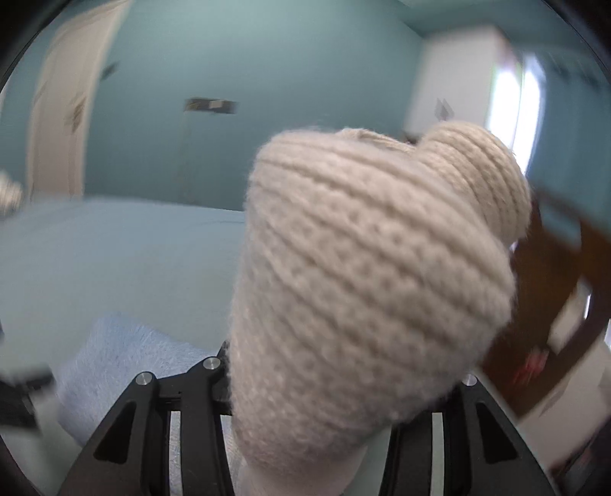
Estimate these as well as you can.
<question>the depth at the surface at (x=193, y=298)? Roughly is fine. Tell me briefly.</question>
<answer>The surface at (x=193, y=298) lies at roughly 41 centimeters from the camera.</answer>
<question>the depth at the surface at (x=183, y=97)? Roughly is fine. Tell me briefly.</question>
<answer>The surface at (x=183, y=97) lies at roughly 131 centimeters from the camera.</answer>
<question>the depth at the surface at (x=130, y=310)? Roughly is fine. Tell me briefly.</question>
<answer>The surface at (x=130, y=310) lies at roughly 32 centimeters from the camera.</answer>
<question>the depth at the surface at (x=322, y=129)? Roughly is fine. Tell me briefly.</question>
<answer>The surface at (x=322, y=129) lies at roughly 174 centimeters from the camera.</answer>
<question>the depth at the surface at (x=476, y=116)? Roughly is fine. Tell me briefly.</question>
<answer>The surface at (x=476, y=116) lies at roughly 107 centimeters from the camera.</answer>
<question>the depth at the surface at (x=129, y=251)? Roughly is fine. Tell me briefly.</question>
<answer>The surface at (x=129, y=251) lies at roughly 46 centimeters from the camera.</answer>
